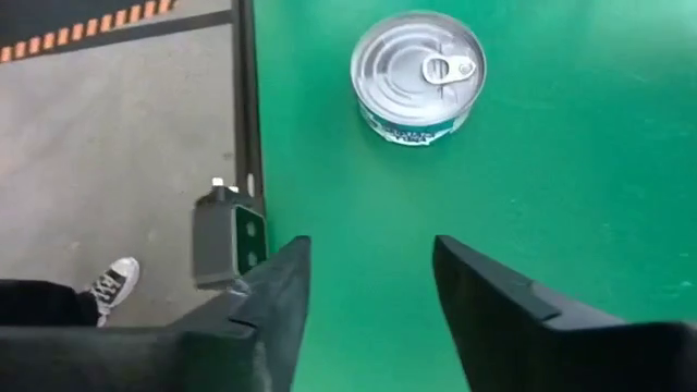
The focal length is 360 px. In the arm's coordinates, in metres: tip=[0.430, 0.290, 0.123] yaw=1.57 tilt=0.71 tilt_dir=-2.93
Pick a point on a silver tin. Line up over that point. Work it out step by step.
Silver tin: at (417, 59)
Spot straight below the gripper: (401, 288)
Gap right in the image ≈ 0.020 m
Gap up in the image ≈ 0.143 m
Image right, in the arm's axes = (cos(yaw), sin(yaw)) = (cos(1.57), sin(1.57)) = (0.001, 1.000)
Image up, in the arm's axes = (-sin(yaw), cos(yaw)) = (-1.000, 0.001)
Move = gap right × image right + gap up × image up = 0.020 × (0.001, 1.000) + 0.143 × (-1.000, 0.001) = (-0.143, 0.020) m
Target = tip + move = (0.430, 0.290) + (-0.143, 0.020) = (0.287, 0.310) m
Length of the move = √((-0.143)² + 0.020²) = 0.144 m
Already lined up (within 0.02 m)? 0.144 ≥ 0.02, so no
